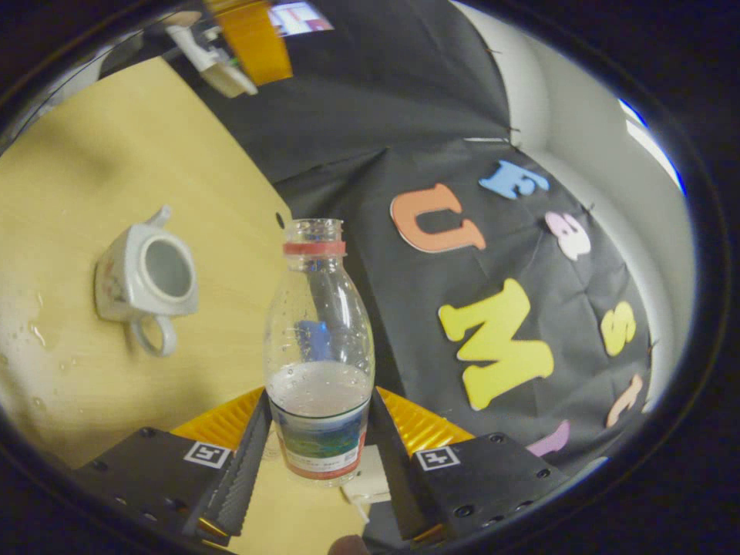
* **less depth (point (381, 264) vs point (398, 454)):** Point (398, 454).
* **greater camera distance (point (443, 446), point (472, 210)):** Point (472, 210).
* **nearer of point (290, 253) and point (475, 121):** Point (290, 253).
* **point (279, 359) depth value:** 10 cm.
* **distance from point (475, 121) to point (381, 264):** 118 cm.
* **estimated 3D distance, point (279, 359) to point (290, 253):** 5 cm.
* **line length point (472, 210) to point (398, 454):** 98 cm.
